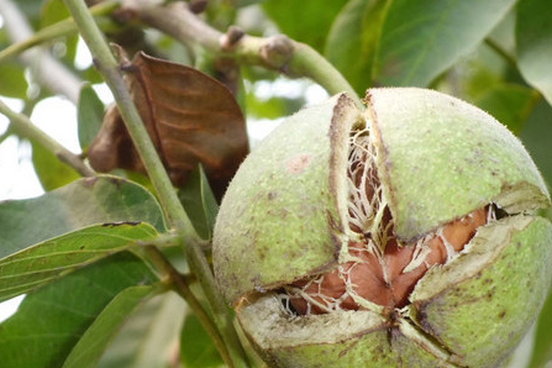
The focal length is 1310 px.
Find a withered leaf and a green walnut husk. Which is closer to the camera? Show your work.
Withered leaf: at (175, 124), depth ≈ 23.5 cm
Green walnut husk: at (419, 204), depth ≈ 18.8 cm
Compare the depths: 18.8 < 23.5
Closer: green walnut husk
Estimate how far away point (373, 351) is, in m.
0.189
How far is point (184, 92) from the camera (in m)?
0.232
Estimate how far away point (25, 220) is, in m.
0.216
